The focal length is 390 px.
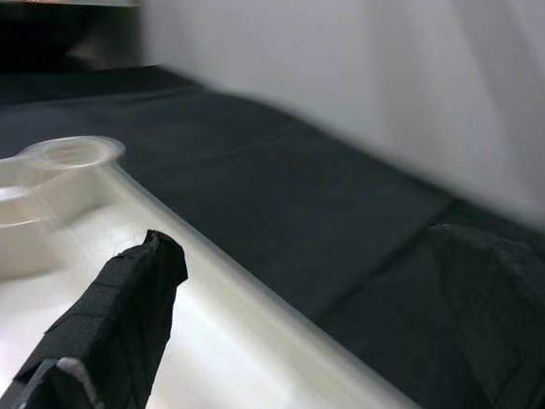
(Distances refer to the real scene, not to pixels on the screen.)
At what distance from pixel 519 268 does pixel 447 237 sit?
2.3cm

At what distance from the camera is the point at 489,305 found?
0.075 m

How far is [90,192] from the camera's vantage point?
243 millimetres

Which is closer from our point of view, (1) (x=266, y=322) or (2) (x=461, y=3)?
(1) (x=266, y=322)

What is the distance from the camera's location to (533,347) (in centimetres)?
6.3

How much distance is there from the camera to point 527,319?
0.065 meters

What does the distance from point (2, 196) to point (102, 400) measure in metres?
0.203

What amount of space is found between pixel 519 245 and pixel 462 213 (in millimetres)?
290

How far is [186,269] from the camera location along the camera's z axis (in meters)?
0.106

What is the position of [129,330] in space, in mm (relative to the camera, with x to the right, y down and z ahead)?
(-26, 23, 70)

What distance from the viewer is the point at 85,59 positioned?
783 millimetres

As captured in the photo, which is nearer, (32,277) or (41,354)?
(41,354)

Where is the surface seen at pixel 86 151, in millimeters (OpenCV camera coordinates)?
(-131, -38, 271)

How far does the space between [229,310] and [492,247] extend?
0.126 metres

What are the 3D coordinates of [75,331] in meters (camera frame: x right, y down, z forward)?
(-0.032, 0.020, 0.062)

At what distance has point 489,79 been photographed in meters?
0.337

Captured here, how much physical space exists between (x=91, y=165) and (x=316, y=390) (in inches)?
7.69

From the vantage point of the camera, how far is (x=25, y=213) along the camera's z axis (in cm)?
21.5

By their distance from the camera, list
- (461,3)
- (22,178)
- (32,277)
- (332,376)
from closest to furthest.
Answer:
(332,376) → (32,277) → (22,178) → (461,3)

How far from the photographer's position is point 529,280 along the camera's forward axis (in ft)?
0.220

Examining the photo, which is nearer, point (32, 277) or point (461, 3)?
point (32, 277)

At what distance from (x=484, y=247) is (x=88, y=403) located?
7.7 centimetres

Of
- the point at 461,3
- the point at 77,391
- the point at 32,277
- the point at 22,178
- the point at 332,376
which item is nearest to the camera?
the point at 77,391
